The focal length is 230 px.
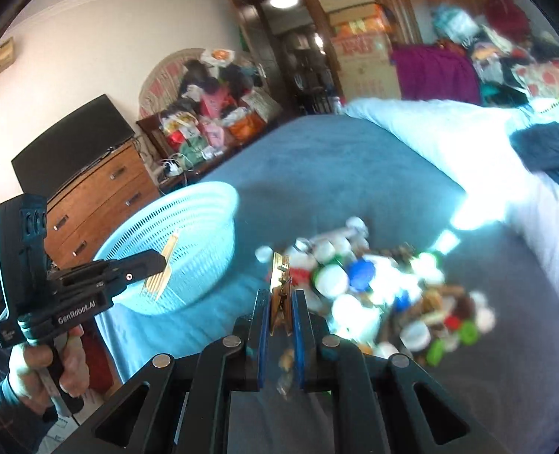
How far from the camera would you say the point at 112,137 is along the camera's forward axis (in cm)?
106.5

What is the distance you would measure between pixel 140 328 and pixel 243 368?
1.255ft

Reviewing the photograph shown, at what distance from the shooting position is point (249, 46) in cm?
174.4

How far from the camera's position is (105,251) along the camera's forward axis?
401mm

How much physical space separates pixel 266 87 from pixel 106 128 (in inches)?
59.59

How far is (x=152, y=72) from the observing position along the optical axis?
1.319 meters

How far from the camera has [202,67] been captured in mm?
1502

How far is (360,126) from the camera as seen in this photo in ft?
2.908

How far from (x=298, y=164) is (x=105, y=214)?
106.8 centimetres

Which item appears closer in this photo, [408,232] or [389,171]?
[408,232]

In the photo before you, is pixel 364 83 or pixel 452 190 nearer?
pixel 452 190

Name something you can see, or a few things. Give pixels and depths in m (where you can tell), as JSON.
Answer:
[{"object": "colander", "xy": [191, 231], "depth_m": 0.527}, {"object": "wooden clothespin", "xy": [280, 283]}]

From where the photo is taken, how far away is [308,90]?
129.26 inches

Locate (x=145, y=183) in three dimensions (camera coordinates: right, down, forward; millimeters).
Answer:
(-801, -266, 1181)

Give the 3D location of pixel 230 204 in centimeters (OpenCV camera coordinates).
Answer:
(-8.0, -3.7, 36.7)

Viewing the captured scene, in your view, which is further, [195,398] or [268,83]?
[268,83]

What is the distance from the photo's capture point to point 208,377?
53 mm

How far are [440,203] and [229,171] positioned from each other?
725 millimetres
